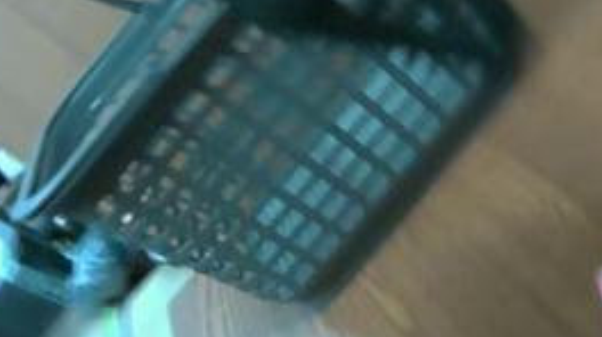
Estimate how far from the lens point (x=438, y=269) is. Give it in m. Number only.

0.622

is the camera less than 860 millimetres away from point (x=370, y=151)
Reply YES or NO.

YES

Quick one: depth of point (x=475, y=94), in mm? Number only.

678

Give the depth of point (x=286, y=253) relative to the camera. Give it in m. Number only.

0.681

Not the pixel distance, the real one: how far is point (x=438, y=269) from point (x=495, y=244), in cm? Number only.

6.1

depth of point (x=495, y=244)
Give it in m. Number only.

0.582

